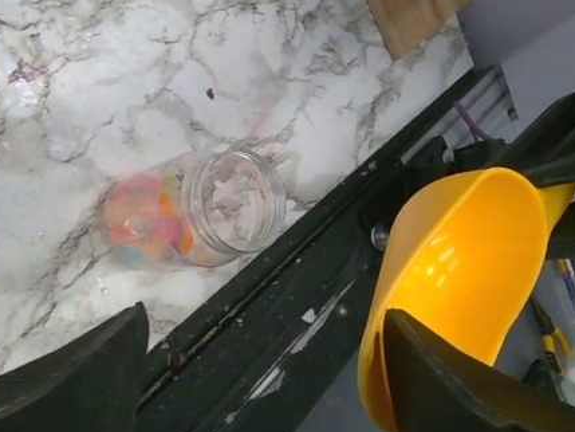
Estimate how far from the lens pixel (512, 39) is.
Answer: roughly 77.5 cm
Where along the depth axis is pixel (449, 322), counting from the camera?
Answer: roughly 18.3 cm
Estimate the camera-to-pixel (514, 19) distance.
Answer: roughly 75.9 cm
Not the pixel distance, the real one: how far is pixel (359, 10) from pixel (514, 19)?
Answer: roughly 29.0 cm
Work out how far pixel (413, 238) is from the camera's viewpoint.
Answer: roughly 14.9 cm
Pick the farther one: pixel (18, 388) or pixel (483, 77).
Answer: pixel (483, 77)
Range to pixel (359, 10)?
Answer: roughly 60.3 cm
